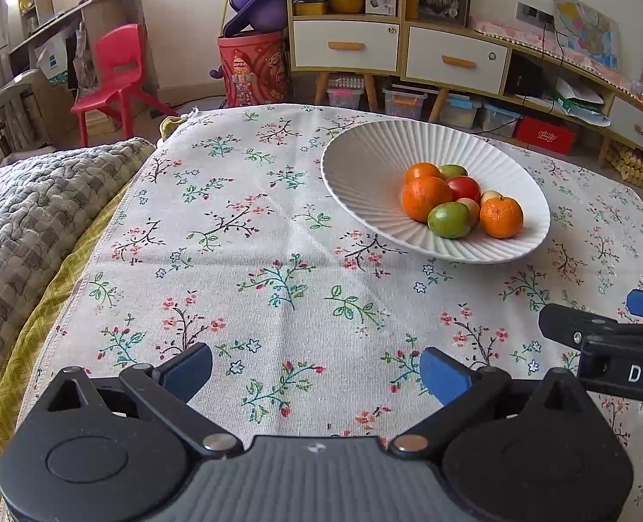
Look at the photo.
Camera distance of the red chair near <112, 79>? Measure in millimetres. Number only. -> 1002
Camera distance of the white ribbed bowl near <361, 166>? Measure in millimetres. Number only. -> 288
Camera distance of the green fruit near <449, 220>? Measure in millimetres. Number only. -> 222
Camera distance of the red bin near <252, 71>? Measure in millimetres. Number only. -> 1031
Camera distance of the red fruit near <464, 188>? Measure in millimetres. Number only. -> 256
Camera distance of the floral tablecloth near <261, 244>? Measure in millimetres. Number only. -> 253
